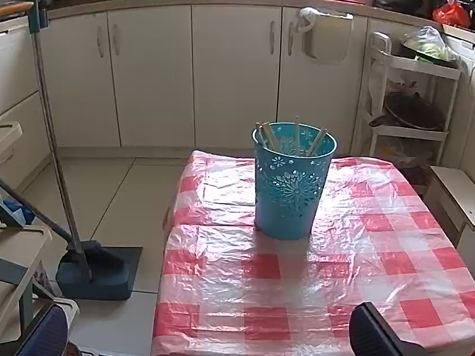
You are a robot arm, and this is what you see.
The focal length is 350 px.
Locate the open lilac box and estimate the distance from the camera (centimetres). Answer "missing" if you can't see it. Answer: missing
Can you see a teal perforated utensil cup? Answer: yep
